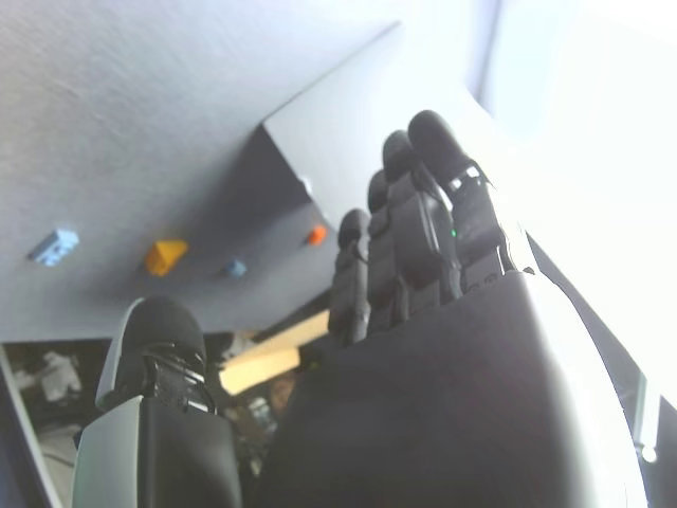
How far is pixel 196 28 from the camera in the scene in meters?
0.202

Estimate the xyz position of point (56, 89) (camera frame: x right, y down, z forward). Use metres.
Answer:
(-0.168, -0.099, 0.186)

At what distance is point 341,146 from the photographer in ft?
0.901

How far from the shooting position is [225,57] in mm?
229

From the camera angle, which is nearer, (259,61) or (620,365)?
(259,61)

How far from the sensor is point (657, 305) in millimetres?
467

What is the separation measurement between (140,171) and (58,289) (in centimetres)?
16.5

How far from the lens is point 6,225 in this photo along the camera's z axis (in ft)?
0.787

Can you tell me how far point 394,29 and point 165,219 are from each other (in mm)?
265

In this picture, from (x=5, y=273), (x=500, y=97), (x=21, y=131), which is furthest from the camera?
(x=500, y=97)

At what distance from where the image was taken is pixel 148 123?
0.237 m

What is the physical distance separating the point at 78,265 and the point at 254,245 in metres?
0.200

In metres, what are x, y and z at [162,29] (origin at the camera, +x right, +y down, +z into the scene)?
(-0.112, -0.135, 0.192)

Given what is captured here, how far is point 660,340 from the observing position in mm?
493

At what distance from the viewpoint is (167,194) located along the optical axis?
30.5 cm

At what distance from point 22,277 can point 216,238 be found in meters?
0.175

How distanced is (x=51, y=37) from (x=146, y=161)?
0.339ft

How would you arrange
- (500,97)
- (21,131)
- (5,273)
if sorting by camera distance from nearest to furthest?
(21,131)
(5,273)
(500,97)

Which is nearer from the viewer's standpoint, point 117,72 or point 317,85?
point 117,72

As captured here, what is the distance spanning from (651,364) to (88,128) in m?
0.732

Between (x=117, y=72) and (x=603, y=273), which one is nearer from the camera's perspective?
(x=117, y=72)

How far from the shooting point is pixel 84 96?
7.79 inches

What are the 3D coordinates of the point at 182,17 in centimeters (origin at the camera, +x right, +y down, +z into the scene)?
(-10.1, -14.2, 19.2)
